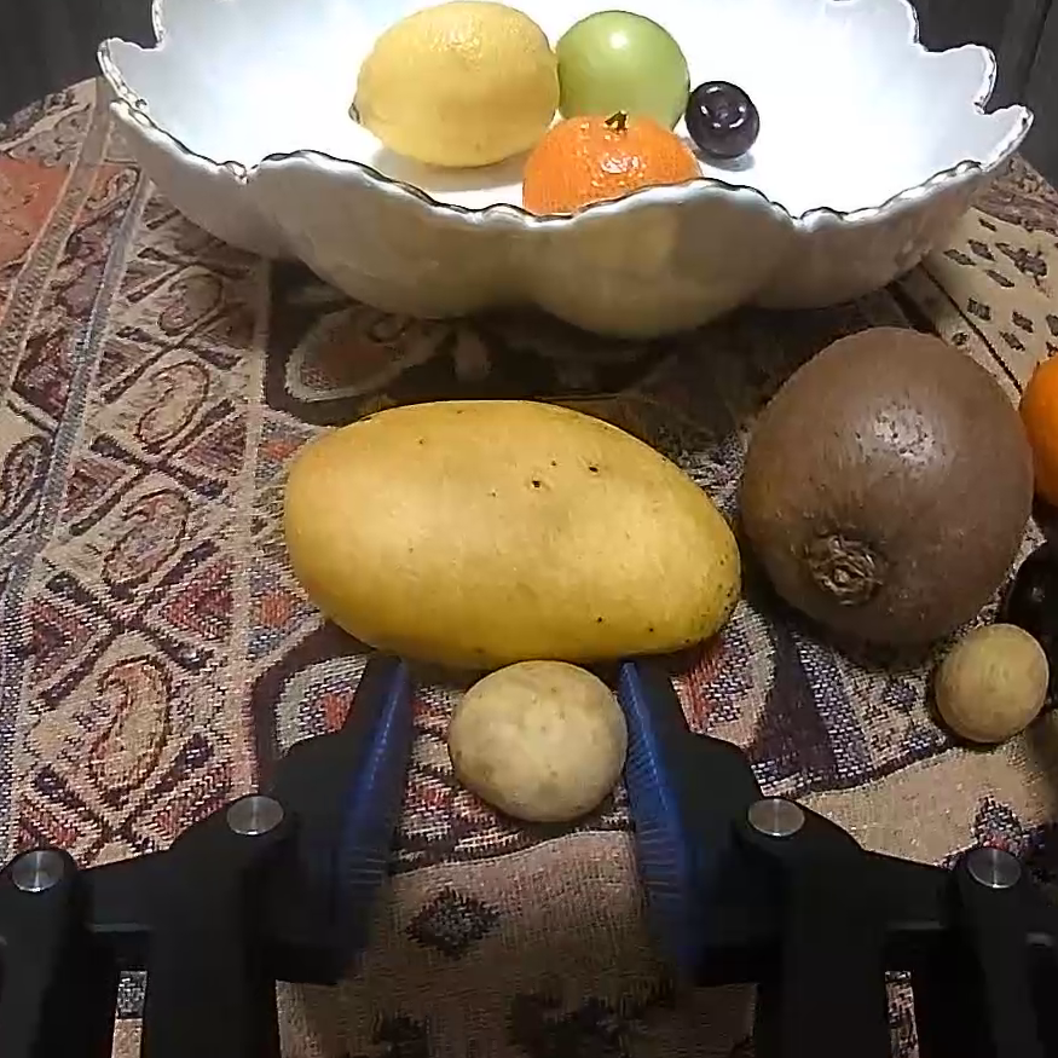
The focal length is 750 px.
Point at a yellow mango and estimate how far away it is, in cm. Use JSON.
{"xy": [512, 535], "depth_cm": 11.0}
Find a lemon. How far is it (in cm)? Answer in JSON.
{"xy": [457, 84], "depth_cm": 18.6}
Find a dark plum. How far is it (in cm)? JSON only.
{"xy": [723, 120], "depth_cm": 21.9}
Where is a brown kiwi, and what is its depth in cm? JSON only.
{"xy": [886, 486], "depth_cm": 10.4}
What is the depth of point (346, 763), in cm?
8.8
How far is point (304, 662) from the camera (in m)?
0.127
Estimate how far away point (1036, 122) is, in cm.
36.5
